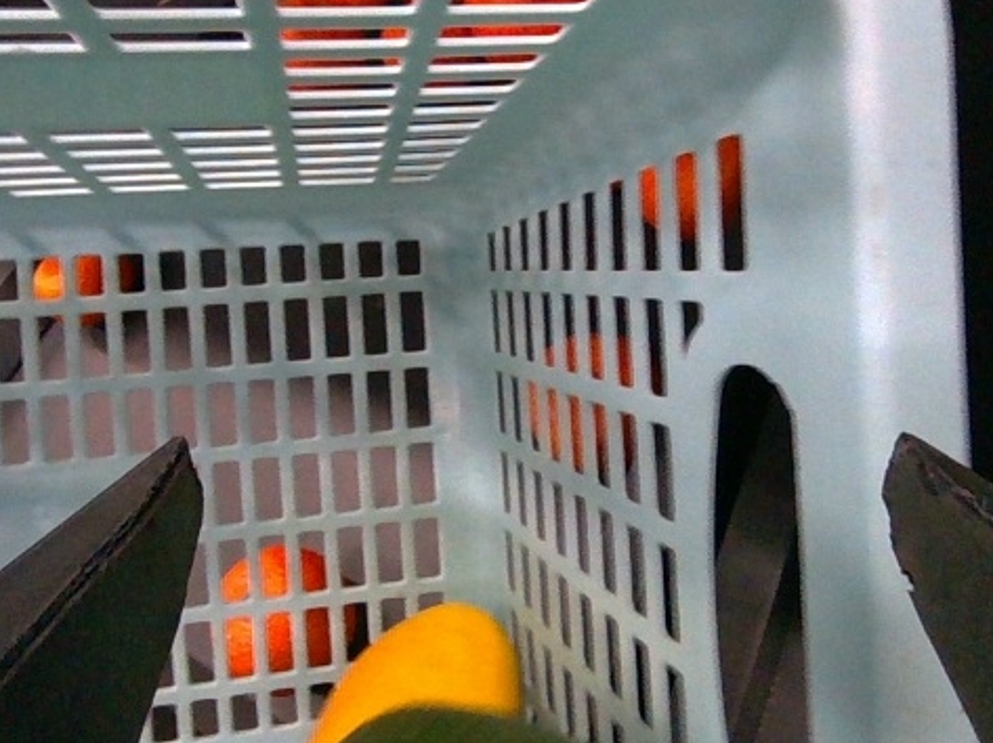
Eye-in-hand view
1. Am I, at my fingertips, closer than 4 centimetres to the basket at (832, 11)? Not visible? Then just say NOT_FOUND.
No.
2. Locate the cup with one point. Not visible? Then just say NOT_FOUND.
NOT_FOUND
